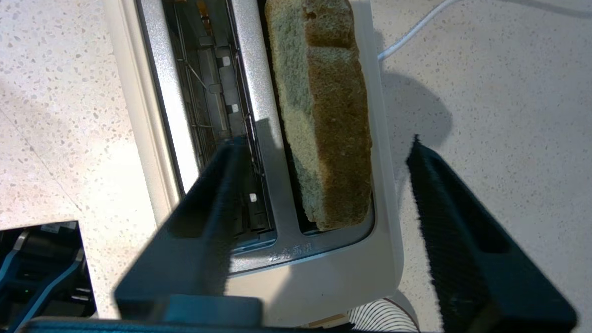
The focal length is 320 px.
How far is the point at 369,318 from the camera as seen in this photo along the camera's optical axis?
342 mm

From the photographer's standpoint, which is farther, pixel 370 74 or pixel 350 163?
pixel 370 74

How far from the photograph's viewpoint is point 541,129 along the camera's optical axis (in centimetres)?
36.1

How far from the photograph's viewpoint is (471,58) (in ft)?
1.096

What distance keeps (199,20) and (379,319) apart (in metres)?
0.331

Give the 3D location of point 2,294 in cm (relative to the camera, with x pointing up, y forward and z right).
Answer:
(-31.2, 78.4, -71.4)

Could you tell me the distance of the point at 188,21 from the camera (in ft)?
0.468

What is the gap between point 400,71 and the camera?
0.325 metres

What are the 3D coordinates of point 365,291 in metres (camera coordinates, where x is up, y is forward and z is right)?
(-0.068, 0.174, 0.038)

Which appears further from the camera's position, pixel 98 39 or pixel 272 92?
pixel 98 39

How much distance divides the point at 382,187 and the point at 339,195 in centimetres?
7.6

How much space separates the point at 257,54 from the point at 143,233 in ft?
0.761

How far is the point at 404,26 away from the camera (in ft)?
1.040

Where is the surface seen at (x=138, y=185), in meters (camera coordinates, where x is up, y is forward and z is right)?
(-0.018, 0.298, -0.146)

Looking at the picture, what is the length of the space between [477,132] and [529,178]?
0.090 metres

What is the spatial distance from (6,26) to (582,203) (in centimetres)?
61.7

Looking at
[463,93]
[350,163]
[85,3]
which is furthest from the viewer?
[463,93]

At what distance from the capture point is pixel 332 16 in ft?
0.280

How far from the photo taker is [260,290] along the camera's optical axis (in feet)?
0.530

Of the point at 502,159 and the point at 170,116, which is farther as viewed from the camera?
the point at 502,159

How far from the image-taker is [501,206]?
368 mm

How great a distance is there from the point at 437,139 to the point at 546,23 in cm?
17.0

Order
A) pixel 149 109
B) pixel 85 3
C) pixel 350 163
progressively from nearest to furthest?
pixel 350 163 < pixel 149 109 < pixel 85 3
